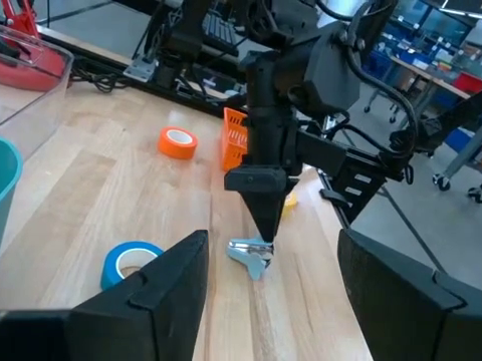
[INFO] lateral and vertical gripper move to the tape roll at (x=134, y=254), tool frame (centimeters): left 11.3, down 11.1
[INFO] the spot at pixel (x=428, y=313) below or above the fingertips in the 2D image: below
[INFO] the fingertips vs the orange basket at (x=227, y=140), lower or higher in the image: lower
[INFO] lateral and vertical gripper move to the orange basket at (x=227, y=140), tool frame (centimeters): left 3.6, down 5.6
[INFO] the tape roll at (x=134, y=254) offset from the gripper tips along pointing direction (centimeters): 16.7
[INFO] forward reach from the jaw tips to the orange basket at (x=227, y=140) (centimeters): 40.8
